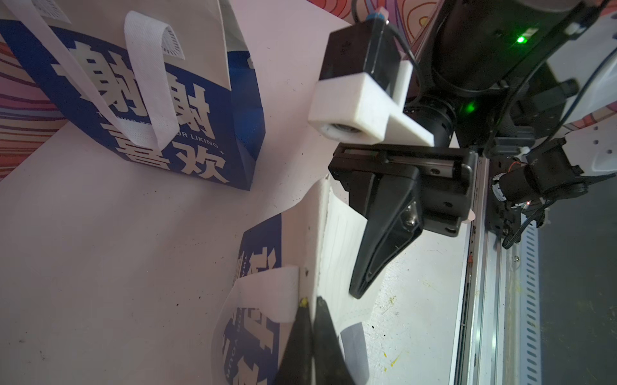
If you measured from the camera, would the spot at pixel 394,63 or the spot at pixel 547,224 be closer? Return JSON.
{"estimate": "spot at pixel 394,63"}
Any idea how far the spot at pixel 560,174 is from the spot at pixel 278,152 (cm)? Roughly is fine. Return JSON.
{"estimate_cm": 46}
How far is the spot at pixel 310,337 from where the picture was taken (cm)? Roughly is fine. Return JSON.
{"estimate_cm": 7}
How far apart, point to point, are the spot at pixel 544,22 and the spot at pixel 148,373 (cm)? Roughly is fine. Return JSON.
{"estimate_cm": 47}
Along the viewing direction, how far away is the spot at pixel 560,174 (cm)? Roughly is fine. Return JSON.
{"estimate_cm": 34}
Need the farther of the spot at pixel 148,373 and the spot at pixel 544,22 from the camera. Return JSON.
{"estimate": "spot at pixel 148,373"}
